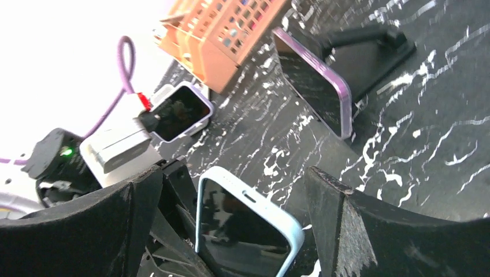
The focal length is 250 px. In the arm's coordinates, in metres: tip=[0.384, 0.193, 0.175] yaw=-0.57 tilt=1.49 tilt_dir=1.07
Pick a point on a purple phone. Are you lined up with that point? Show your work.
Purple phone: at (315, 86)
Where the gripper would land if lowered vertically: (239, 174)
Offset right in the image ≈ 0.030 m
Offset up in the image ≈ 0.119 m
Image right, in the arm's axes = (cos(yaw), sin(yaw)) = (cos(-0.57), sin(-0.57)) = (0.842, -0.540)
Image up, in the arm's axes = (-sin(yaw), cos(yaw)) = (0.540, 0.842)
Move = offset right × image right + offset up × image up = 0.030 × (0.842, -0.540) + 0.119 × (0.540, 0.842) = (0.090, 0.084) m
New position = tip + move = (0.384, 0.193) + (0.090, 0.084) = (0.474, 0.277) m
Length of the move = √(0.090² + 0.084²) = 0.123 m
Lined up (within 0.02 m)? 0.123 ≥ 0.02, so no
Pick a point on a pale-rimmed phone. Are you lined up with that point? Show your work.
Pale-rimmed phone: at (180, 112)
Where the gripper would land if lowered vertically: (239, 174)
Offset right in the image ≈ -0.228 m
Offset up in the image ≈ 0.235 m
Image right, in the arm's axes = (cos(yaw), sin(yaw)) = (cos(-0.57), sin(-0.57)) = (0.842, -0.540)
Image up, in the arm's axes = (-sin(yaw), cos(yaw)) = (0.540, 0.842)
Move = offset right × image right + offset up × image up = -0.228 × (0.842, -0.540) + 0.235 × (0.540, 0.842) = (-0.065, 0.321) m
New position = tip + move = (0.384, 0.193) + (-0.065, 0.321) = (0.319, 0.514) m
Length of the move = √((-0.065)² + 0.321²) = 0.328 m
Lined up (within 0.02 m)? 0.328 ≥ 0.02, so no
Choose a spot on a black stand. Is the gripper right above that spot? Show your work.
Black stand: at (370, 49)
Where the gripper would land if lowered vertically: (239, 174)
Offset right in the image ≈ 0.086 m
Offset up in the image ≈ 0.190 m
Image right, in the arm's axes = (cos(yaw), sin(yaw)) = (cos(-0.57), sin(-0.57)) = (0.842, -0.540)
Image up, in the arm's axes = (-sin(yaw), cos(yaw)) = (0.540, 0.842)
Move = offset right × image right + offset up × image up = 0.086 × (0.842, -0.540) + 0.190 × (0.540, 0.842) = (0.175, 0.114) m
New position = tip + move = (0.384, 0.193) + (0.175, 0.114) = (0.559, 0.307) m
Length of the move = √(0.175² + 0.114²) = 0.209 m
Lined up (within 0.02 m)? 0.209 ≥ 0.02, so no
